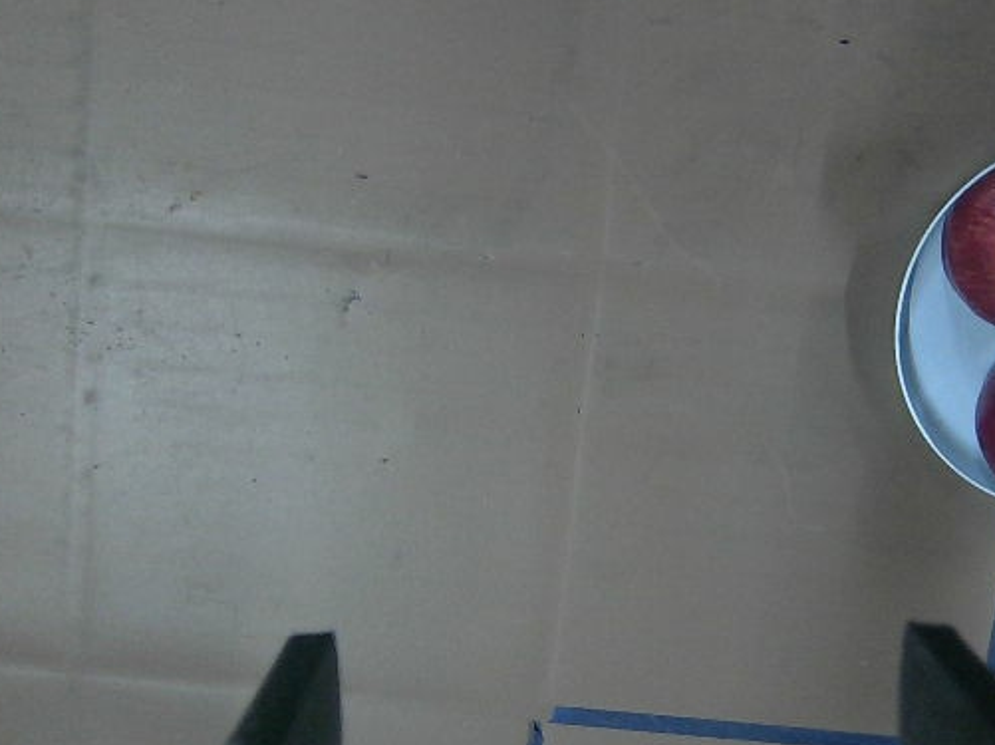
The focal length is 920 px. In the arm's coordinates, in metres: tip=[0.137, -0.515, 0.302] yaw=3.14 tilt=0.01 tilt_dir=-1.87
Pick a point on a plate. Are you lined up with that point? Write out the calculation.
Plate: pixel (950, 348)
Going straight down, the gripper lands at: (570, 385)
Gap right in the picture ≈ 0.189 m
Gap up in the picture ≈ 0.016 m
Picture right, in the arm's axes = (cos(yaw), sin(yaw)) = (cos(3.14), sin(3.14)) = (-1.000, 0.002)
Picture up, in the arm's axes = (-sin(yaw), cos(yaw)) = (-0.002, -1.000)
Move = gap right × picture right + gap up × picture up = 0.189 × (-1.000, 0.002) + 0.016 × (-0.002, -1.000) = (-0.189, -0.016) m
Target = tip + move = (0.137, -0.515) + (-0.189, -0.016) = (-0.052, -0.531) m
Distance to move = √((-0.189)² + (-0.016)²) = 0.190 m
Lined up (within 0.02 m)? 0.190 ≥ 0.02, so no
